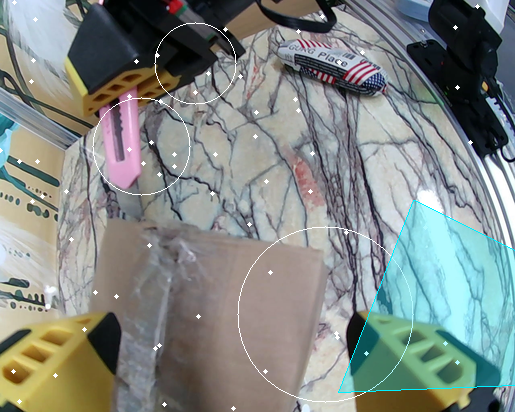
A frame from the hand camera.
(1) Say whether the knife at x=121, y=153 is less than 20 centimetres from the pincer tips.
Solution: yep
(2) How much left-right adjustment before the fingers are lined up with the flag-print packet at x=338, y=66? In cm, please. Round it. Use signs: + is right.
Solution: +15
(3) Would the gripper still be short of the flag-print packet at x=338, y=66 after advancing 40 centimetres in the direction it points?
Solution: nope
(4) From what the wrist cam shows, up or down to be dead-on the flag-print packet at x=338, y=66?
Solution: up
